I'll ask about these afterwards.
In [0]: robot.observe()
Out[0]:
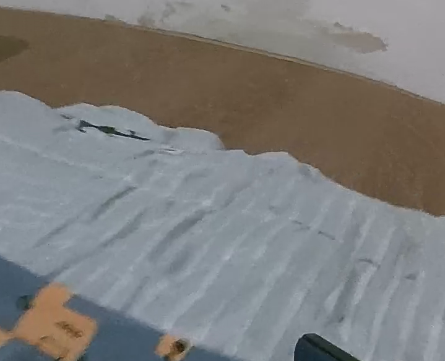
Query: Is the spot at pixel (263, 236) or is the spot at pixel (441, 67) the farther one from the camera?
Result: The spot at pixel (441, 67)
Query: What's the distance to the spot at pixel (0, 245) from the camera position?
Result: Roughly 29.7 centimetres
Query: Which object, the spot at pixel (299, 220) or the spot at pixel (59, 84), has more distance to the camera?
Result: The spot at pixel (59, 84)
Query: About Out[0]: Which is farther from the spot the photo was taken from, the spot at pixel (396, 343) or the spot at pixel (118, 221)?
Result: The spot at pixel (118, 221)
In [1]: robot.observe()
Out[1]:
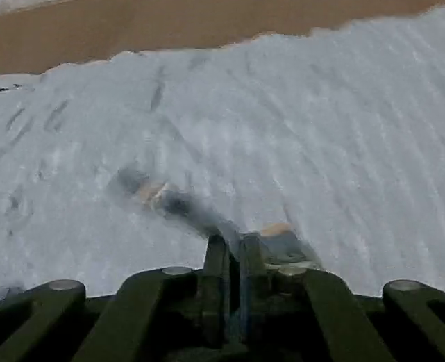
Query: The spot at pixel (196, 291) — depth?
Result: Roughly 10.5 centimetres
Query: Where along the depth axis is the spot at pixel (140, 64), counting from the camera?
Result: Roughly 61.0 centimetres
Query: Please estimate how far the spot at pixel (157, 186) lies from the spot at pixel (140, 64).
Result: Roughly 25.2 centimetres
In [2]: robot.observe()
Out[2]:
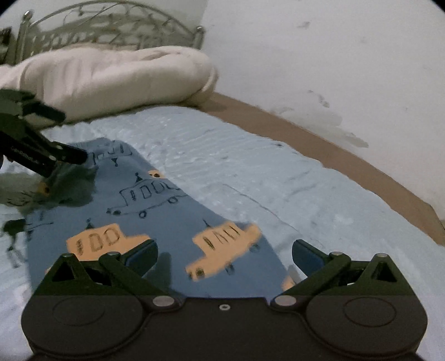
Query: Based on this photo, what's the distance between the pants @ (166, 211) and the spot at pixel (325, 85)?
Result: Roughly 128.0 centimetres
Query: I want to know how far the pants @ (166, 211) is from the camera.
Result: Roughly 21.2 centimetres
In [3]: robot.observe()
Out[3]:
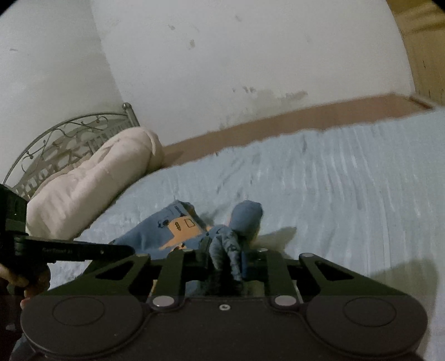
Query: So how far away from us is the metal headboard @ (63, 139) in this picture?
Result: Roughly 128.9 centimetres
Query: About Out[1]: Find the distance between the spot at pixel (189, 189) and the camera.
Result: Roughly 40.0 centimetres
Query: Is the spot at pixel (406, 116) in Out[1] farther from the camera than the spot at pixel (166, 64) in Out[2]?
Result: No
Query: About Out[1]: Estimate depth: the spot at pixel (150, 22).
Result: Roughly 99.2 centimetres
